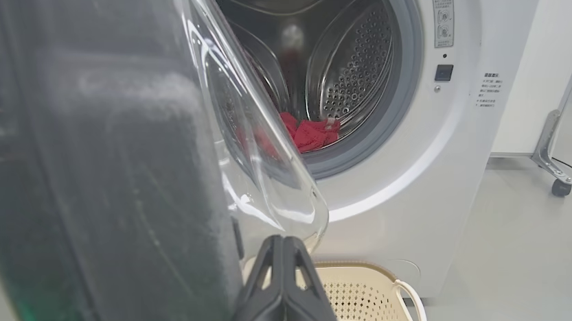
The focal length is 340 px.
If you measured straight from the wheeled frame leg at <553, 165> to the spot at pixel <259, 21> with a ruler, what would you get?
Options: 603 mm | 1039 mm

1039 mm

Is the wheeled frame leg at <553, 165> less than 640 mm out from the lens?
Options: No | Yes

No

Need depth of the spot at pixel <450, 172> from the camera.
Options: 506 mm | 1088 mm

506 mm

What's the camera's distance to the spot at pixel <334, 52>?
Options: 699 mm | 404 mm

699 mm

Say how far the spot at pixel <529, 90> is from the spot at pixel <551, 96>.
Options: 476 mm | 136 mm | 73 mm | 254 mm

73 mm

Checking: how far is the spot at pixel <259, 21> from my camera right now?
Options: 749 mm | 2061 mm | 1242 mm | 3421 mm

749 mm

How far does the spot at pixel <529, 90> lie from the point of view of this shot?
Options: 1045 mm | 10405 mm | 4837 mm | 2248 mm

1045 mm

what depth is the spot at pixel <437, 120> at
Options: 483 mm | 1005 mm

483 mm

